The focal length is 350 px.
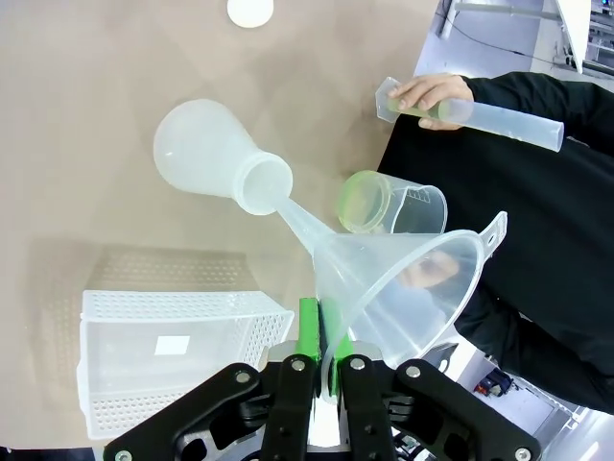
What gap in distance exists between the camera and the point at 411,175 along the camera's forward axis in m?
0.57

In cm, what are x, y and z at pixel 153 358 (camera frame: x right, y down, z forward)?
(-22.6, 17.8, 44.9)

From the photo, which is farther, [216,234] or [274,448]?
[216,234]

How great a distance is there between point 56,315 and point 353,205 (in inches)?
16.99

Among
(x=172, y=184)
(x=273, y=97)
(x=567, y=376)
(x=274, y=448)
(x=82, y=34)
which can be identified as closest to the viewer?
(x=274, y=448)

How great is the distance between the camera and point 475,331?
561 millimetres

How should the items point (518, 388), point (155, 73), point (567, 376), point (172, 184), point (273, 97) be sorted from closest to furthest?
point (155, 73), point (172, 184), point (273, 97), point (567, 376), point (518, 388)

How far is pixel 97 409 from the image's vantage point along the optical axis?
40.2 cm

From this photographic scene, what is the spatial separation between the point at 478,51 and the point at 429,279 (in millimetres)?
2588

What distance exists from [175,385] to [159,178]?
1.096 feet

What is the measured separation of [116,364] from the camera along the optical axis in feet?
1.36

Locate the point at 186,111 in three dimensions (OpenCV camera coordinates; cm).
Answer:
(-13.1, -13.2, 33.7)

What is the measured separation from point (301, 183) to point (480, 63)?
2367 millimetres

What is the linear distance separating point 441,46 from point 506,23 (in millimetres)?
1049

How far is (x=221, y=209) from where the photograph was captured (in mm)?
427

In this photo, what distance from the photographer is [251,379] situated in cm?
9.7

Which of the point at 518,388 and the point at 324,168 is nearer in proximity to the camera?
the point at 324,168

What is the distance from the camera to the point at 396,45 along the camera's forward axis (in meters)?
0.48

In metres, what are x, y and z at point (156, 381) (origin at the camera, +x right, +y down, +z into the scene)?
(-0.236, 0.224, 0.468)

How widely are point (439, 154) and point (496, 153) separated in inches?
3.80

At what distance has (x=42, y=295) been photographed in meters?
0.32

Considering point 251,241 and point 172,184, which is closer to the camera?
point 172,184

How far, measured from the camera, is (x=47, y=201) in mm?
291
